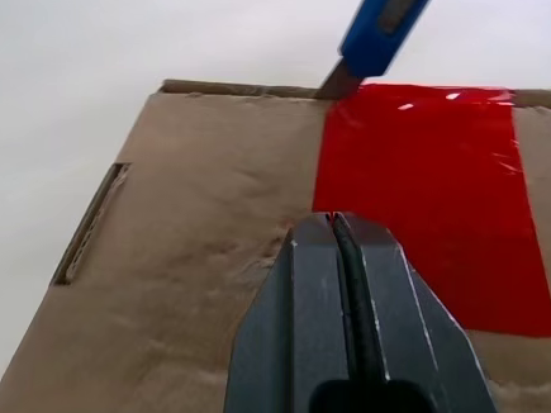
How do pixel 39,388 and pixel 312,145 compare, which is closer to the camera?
Pixel 39,388
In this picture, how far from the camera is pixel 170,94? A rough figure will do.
0.15 metres
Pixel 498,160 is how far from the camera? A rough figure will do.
0.12 metres
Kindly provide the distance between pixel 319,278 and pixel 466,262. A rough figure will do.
0.05 metres
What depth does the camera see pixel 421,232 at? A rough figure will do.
0.11 metres
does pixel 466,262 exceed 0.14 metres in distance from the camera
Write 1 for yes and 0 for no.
0
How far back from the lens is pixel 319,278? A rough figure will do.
0.07 metres
